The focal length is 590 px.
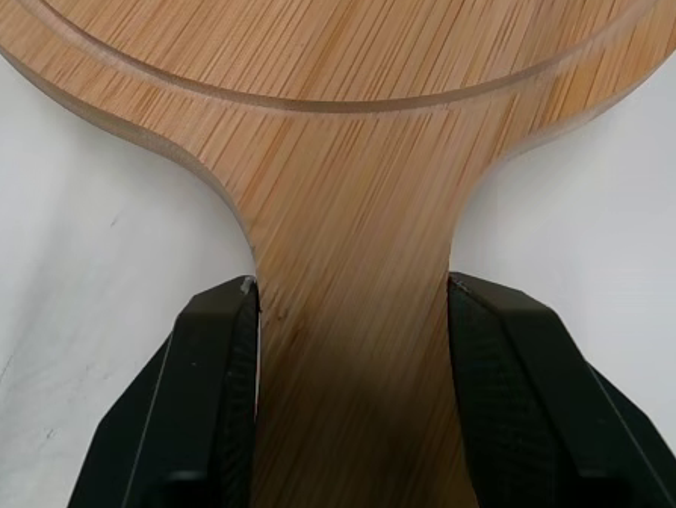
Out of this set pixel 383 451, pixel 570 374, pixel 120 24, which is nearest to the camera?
pixel 570 374

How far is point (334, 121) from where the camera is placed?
10.5 cm

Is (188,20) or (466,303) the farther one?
(188,20)

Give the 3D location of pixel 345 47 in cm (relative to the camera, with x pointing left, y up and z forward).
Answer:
(-0.1, 3.9, 11.0)

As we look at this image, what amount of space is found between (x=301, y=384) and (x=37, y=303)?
7.0 centimetres

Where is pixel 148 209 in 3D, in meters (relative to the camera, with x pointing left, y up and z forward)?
(0.043, 0.010, 0.134)

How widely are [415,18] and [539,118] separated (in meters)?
0.030

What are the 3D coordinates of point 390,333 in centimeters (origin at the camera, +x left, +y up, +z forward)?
(-0.8, -1.2, 9.4)

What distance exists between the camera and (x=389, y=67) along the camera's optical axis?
0.109 meters

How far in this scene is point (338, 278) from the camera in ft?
0.314

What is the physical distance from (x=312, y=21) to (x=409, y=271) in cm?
5.2

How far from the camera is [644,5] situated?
0.118 metres

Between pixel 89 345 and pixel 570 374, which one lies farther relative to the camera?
pixel 89 345

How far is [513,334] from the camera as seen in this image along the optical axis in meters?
0.072

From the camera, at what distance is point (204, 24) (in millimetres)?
111

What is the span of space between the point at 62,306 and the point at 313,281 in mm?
64

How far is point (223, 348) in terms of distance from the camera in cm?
7.0

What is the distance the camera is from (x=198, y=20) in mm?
111

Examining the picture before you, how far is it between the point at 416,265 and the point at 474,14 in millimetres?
53

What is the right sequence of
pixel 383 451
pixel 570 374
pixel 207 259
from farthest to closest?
1. pixel 207 259
2. pixel 383 451
3. pixel 570 374

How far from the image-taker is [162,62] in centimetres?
10.7

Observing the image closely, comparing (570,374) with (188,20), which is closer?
(570,374)

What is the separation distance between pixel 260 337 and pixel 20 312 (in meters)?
0.065
